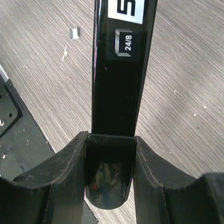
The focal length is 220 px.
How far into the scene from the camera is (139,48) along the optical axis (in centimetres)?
10.6

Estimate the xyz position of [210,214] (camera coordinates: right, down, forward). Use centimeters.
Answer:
(1.7, 1.8, 3.7)

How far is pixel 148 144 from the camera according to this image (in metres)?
0.255

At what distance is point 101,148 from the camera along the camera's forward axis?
0.386 feet

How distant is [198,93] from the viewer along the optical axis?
0.239 m

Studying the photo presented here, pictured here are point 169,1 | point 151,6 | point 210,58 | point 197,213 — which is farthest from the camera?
point 169,1

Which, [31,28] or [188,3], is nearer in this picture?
[188,3]

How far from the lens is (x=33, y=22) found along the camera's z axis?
0.352 metres

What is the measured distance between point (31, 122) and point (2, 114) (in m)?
0.055

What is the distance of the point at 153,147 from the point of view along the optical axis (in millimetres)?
252

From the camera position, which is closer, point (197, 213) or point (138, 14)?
point (197, 213)

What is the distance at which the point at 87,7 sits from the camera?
0.312m

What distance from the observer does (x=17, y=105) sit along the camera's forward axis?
342mm

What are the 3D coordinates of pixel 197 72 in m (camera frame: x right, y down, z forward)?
(0.095, -0.043, 0.241)

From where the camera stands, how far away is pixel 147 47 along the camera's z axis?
10.5cm

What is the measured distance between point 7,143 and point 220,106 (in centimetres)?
30.5

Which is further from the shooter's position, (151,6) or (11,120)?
(11,120)

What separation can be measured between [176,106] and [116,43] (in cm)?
16.0

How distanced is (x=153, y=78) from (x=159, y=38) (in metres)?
0.050

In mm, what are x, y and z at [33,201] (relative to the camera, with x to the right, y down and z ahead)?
(-17, 20, 49)

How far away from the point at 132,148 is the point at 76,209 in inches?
1.61

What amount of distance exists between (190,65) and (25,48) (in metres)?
0.258

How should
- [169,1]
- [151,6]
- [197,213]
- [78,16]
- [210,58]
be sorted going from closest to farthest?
[197,213] → [151,6] → [210,58] → [169,1] → [78,16]
